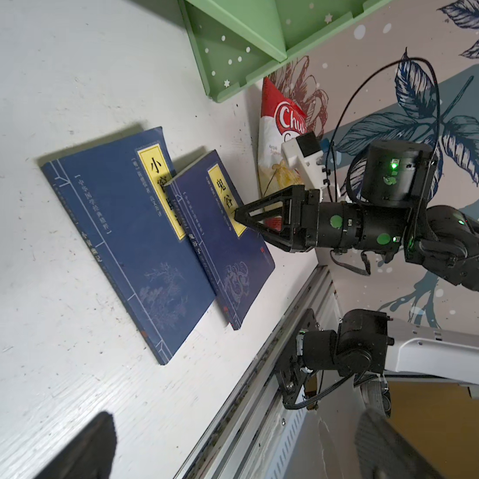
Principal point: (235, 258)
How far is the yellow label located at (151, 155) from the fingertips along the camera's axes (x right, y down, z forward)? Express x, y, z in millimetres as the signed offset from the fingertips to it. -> (-84, -145, 204)
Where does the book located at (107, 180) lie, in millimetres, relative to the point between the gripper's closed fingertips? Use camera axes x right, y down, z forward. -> (-109, -111, 160)
